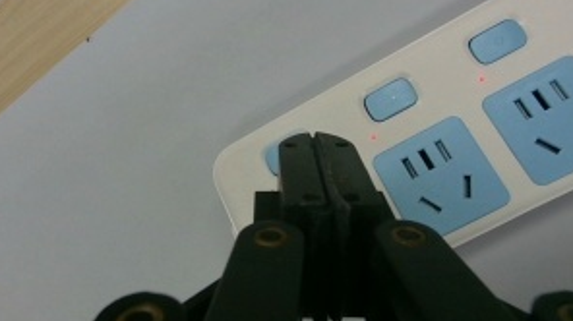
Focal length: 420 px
Q1. To bring the power strip over to the small blue switch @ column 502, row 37, does the robot need to move it down or up in the image?
A1. up

Q2. left or right: which way must the power strip shift to be centred horizontally in the frame?
A2. left

